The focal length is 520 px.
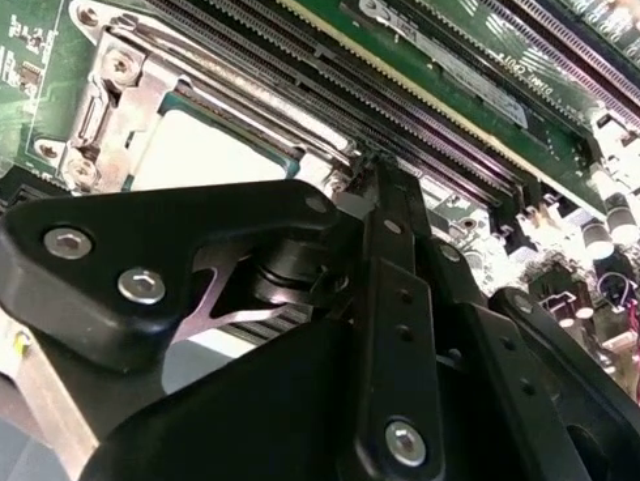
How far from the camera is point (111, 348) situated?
0.232ft

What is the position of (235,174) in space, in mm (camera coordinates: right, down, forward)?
(-26, -20, 161)

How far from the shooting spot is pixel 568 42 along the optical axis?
11.0 cm

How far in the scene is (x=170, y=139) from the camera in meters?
0.154

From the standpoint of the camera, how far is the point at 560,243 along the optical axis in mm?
171

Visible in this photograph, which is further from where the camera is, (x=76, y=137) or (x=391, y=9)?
(x=76, y=137)

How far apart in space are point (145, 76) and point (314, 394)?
0.105 meters

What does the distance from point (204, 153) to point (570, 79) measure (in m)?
0.104

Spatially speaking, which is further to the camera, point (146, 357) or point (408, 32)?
point (408, 32)

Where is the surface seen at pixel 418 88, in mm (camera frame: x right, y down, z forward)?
(19, -30, 100)

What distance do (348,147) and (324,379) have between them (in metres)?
0.090

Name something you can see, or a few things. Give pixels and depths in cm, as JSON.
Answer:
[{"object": "cpu", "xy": [203, 150], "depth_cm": 15.5}]

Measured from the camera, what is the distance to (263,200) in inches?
4.15

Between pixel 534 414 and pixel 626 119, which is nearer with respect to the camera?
pixel 534 414

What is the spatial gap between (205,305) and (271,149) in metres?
0.068

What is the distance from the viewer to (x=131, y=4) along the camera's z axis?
0.132 meters

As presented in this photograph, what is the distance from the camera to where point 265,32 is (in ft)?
0.421

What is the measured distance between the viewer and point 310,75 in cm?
13.5
